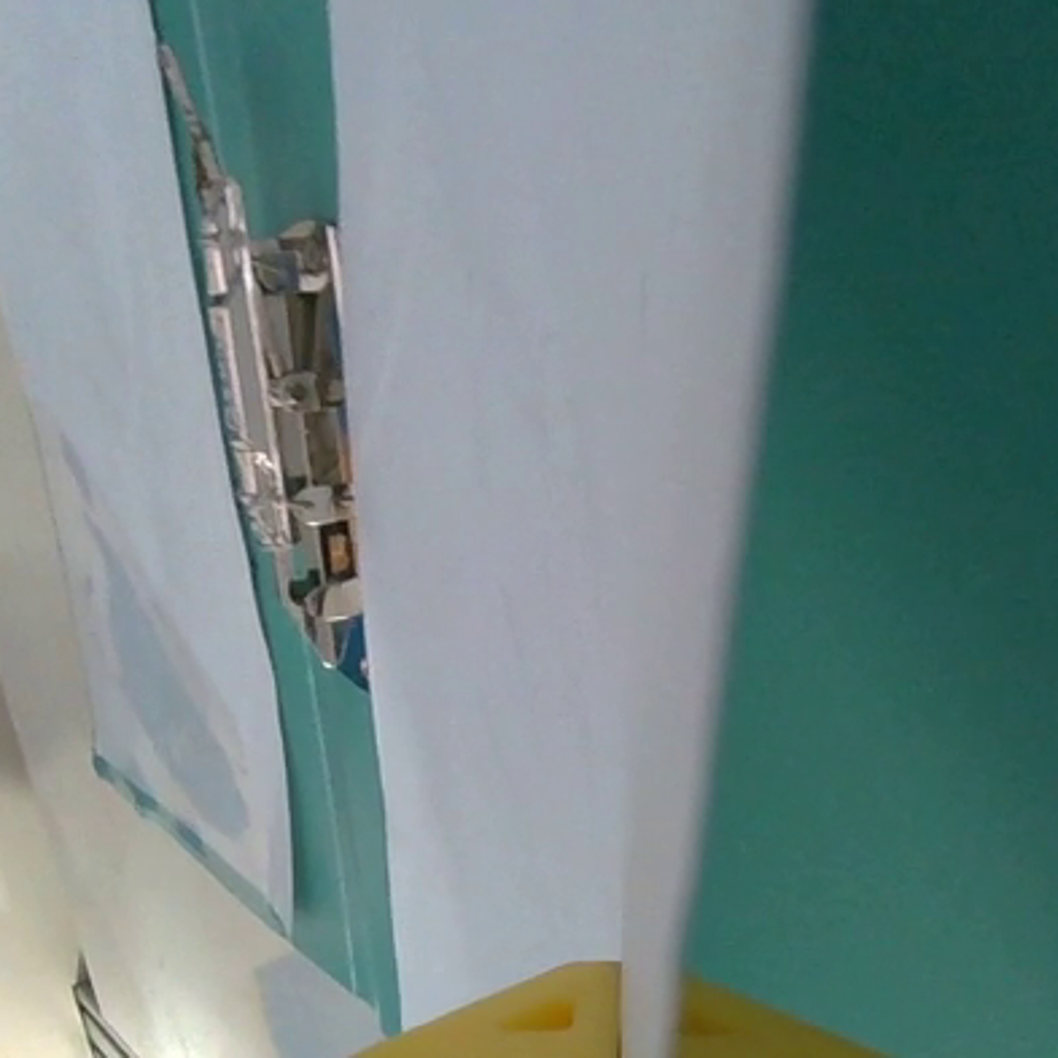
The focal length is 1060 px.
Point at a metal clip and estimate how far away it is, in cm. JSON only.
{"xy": [273, 289], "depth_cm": 20.9}
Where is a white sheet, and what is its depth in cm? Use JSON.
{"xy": [44, 87], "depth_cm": 31.0}
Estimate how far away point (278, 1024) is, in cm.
38.3
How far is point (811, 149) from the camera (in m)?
0.12
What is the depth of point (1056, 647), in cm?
11.4
